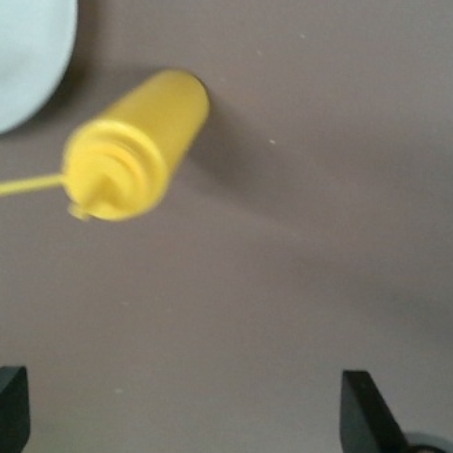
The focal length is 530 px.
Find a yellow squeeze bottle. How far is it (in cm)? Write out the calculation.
Pixel: (121, 159)
Edges: (75, 131), (125, 218)
Size in pixels = √((125 - 75)² + (218 - 131)²) = 100 px
Physical size ≈ 4.5 cm
Distance = focal length × physical size / size in pixels = 530 × 4.5 / 100 = 23.9 cm
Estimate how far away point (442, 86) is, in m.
0.340
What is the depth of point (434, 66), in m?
0.337
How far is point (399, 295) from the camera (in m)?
0.403
